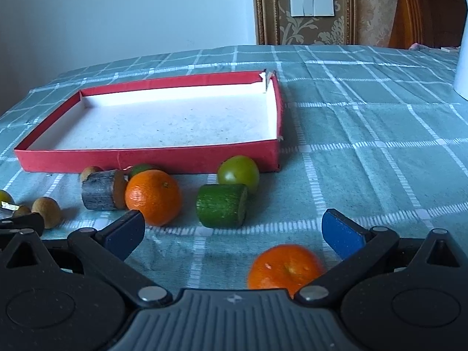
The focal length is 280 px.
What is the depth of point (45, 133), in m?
0.32
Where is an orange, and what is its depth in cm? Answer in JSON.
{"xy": [153, 192], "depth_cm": 18.9}
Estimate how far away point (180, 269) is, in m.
0.17
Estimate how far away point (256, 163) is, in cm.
24.7
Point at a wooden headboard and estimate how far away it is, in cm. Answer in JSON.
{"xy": [431, 8], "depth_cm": 88.6}
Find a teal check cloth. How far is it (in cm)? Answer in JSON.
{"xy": [380, 142], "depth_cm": 27.8}
